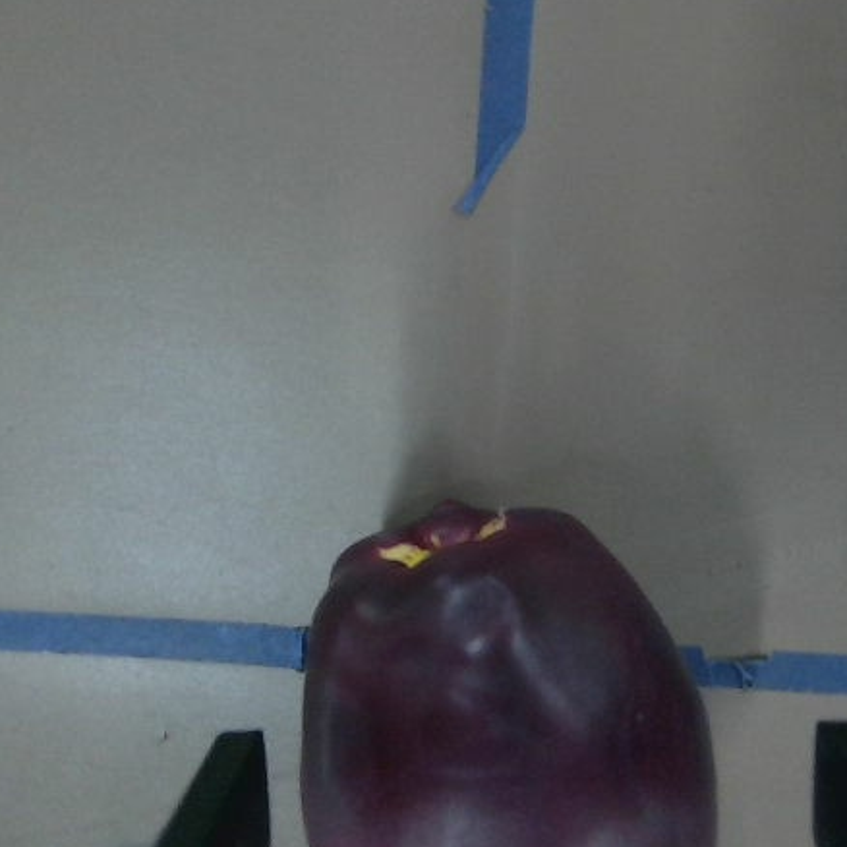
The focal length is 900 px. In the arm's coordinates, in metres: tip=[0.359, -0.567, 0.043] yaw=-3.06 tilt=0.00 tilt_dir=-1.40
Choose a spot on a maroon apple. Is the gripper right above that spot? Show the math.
Maroon apple: at (509, 731)
Where the gripper would land: (535, 748)
Gap right in the image ≈ -0.004 m
Gap up in the image ≈ 0.010 m
Image right, in the arm's axes = (cos(yaw), sin(yaw)) = (cos(-3.06), sin(-3.06)) = (-0.997, -0.082)
Image up, in the arm's axes = (-sin(yaw), cos(yaw)) = (0.082, -0.997)
Move = gap right · image right + gap up · image up = -0.004 · (-0.997, -0.082) + 0.010 · (0.082, -0.997) = (0.005, -0.010) m
Goal = tip + move = (0.359, -0.567) + (0.005, -0.010) = (0.364, -0.577) m
Distance to move = √(0.005² + (-0.010)²) = 0.011 m
Lined up (within 0.02 m)? 0.011 < 0.02, so yes
